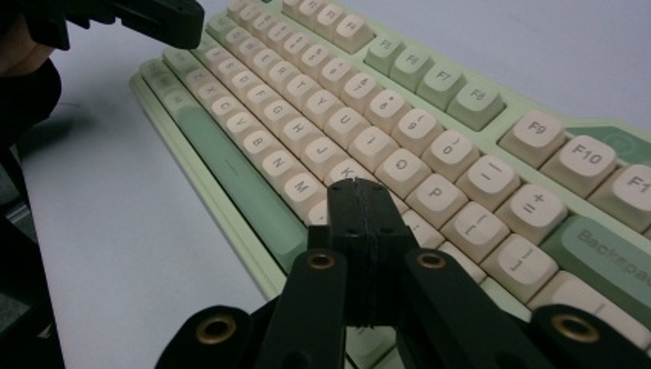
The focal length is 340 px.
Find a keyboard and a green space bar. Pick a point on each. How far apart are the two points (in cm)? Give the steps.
Keyboard: pixel (307, 100), depth ≈ 17.5 cm
Green space bar: pixel (281, 231), depth ≈ 14.1 cm
Gap in the image plane ≈ 6.4 cm
Depth gap = 17.5 - 14.1 = 3.4 cm
Straight-line distance = √(gap in the image plane² + depth gap²) = √(6.4² + 3.4²) = 7.2 cm
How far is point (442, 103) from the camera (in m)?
0.155
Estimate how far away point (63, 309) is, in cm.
17.2
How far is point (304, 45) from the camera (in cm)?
19.5
